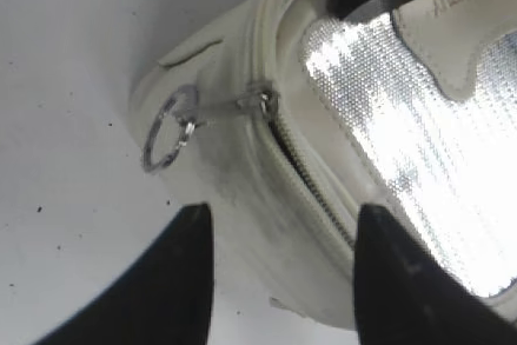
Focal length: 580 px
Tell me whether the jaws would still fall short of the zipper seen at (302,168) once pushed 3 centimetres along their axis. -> yep
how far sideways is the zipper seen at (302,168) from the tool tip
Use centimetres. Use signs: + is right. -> +0.5
